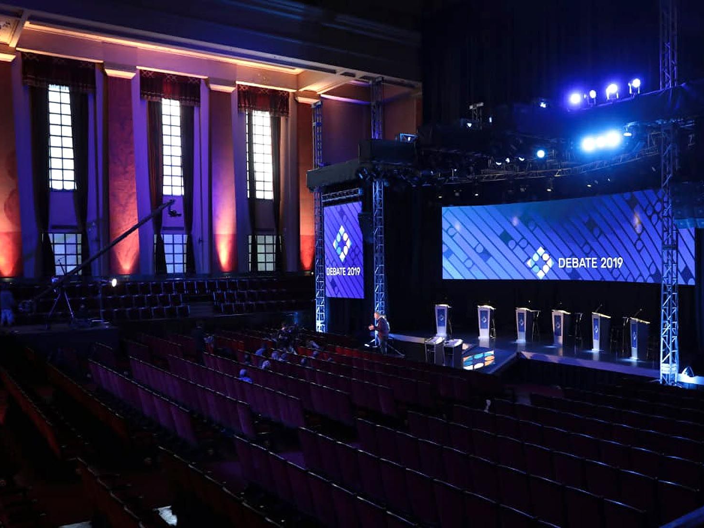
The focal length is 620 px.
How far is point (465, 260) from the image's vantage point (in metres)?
15.9

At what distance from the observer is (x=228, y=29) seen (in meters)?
16.1

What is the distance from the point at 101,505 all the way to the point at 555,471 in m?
3.19

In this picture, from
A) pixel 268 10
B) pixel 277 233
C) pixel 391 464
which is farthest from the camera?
pixel 277 233

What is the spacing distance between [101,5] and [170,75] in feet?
12.0

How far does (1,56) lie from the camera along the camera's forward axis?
15.9 m

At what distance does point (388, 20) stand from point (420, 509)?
52.0 ft

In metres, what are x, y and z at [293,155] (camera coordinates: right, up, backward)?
(-1.86, 3.47, -20.11)

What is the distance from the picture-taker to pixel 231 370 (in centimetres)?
958

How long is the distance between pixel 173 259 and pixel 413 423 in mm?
13851

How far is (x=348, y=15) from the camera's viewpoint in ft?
55.5

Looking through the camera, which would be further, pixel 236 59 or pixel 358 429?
pixel 236 59

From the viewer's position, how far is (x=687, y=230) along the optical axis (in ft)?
37.2

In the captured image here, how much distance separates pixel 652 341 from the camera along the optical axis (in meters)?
12.3

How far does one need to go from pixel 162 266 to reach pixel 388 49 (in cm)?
887

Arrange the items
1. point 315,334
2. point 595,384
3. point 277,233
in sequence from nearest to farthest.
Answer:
point 595,384 < point 315,334 < point 277,233

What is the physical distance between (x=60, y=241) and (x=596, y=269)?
13.5m

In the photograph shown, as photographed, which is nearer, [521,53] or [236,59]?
[521,53]

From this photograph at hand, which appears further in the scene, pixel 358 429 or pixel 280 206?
pixel 280 206

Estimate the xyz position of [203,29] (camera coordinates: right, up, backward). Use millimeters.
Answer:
(-3666, 5841, -15763)

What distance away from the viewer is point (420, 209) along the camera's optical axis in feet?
54.5

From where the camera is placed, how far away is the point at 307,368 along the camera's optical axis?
891 centimetres

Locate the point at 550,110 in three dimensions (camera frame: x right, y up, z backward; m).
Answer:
(3.33, 2.57, -10.23)
